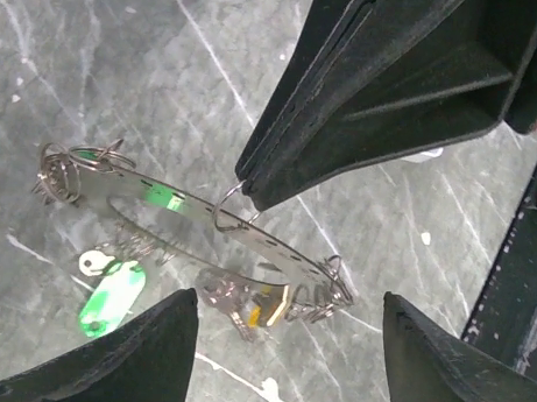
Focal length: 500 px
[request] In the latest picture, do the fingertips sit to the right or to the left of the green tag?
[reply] right
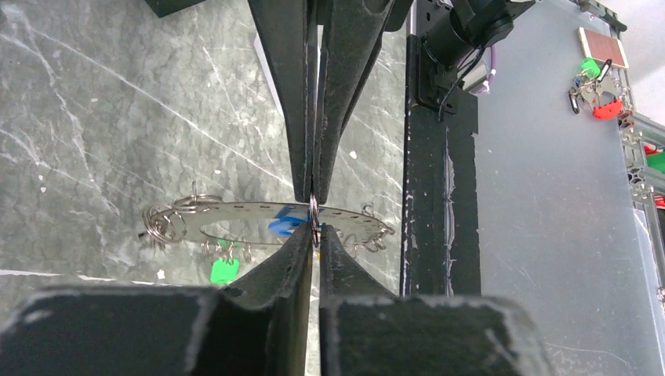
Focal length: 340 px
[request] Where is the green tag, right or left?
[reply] left
